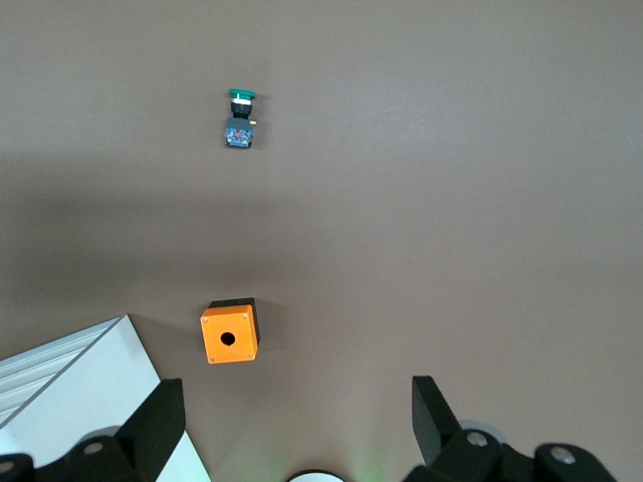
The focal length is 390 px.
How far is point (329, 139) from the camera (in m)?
0.580
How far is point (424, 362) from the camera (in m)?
0.668
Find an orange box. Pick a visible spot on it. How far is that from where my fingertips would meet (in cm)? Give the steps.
Where the fingertips would meet: at (298, 384), depth ≈ 16.4 cm
Orange box: at (228, 321), depth ≈ 57.7 cm
Ahead = object depth - fingertip depth = 57.7 - 16.4 = 41.3 cm
Right of the fingertips ≈ -13.1 cm
Down from the fingertips ≈ 5.8 cm
Distance = √(ahead² + right² + down²) = √(41.3² + (-13.1)² + 5.8²) = 43.7 cm
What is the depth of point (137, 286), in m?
0.628
